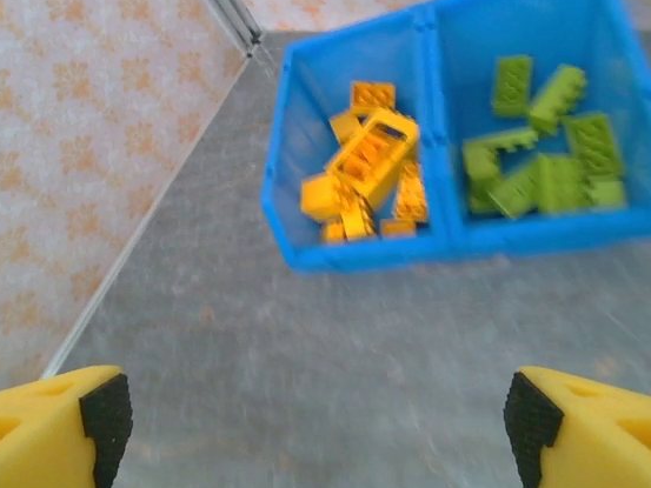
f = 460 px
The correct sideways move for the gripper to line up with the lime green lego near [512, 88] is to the right.
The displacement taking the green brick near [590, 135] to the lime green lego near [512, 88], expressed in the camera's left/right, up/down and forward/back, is 1.8 inches left, 2.2 inches up and 2.1 inches forward.
